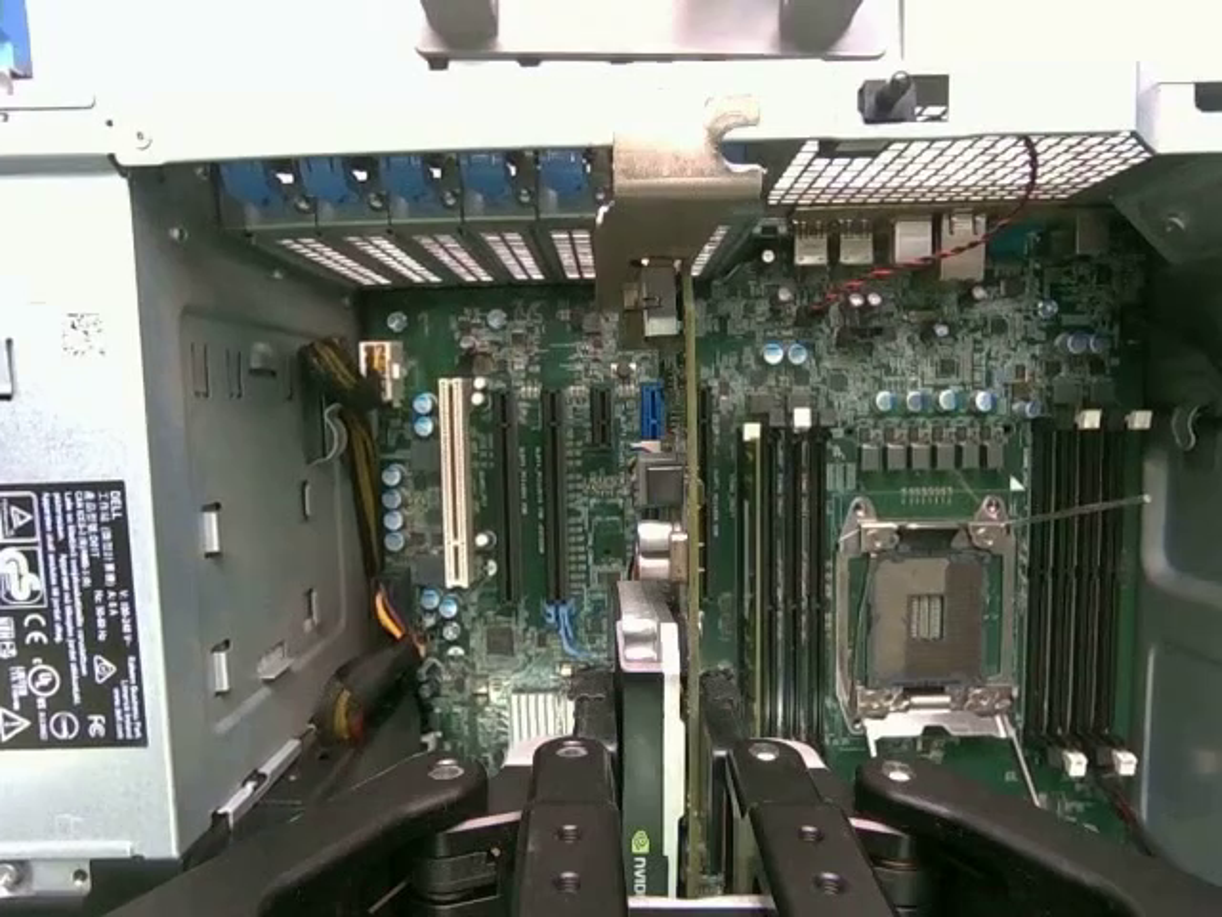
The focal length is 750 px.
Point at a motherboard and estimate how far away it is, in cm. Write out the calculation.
Pixel: (913, 438)
Opposite edges: (384, 487), (1135, 528)
Size in pixels = √((1135 - 384)² + (528 - 487)²) = 752 px
Real size ≈ 32.0 cm
Depth = focal length × real size / size in pixels = 750 × 32.0 / 752 = 31.9 cm
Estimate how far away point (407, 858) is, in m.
0.09
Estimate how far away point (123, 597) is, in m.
0.18
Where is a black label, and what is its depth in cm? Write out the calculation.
Pixel: (69, 644)
Opposite edges: (63, 483), (73, 745)
Size in pixels = √((73 - 63)² + (745 - 483)²) = 262 px
Real size ≈ 6.3 cm
Depth = focal length × real size / size in pixels = 750 × 6.3 / 262 = 18.0 cm
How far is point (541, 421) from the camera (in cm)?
31.6
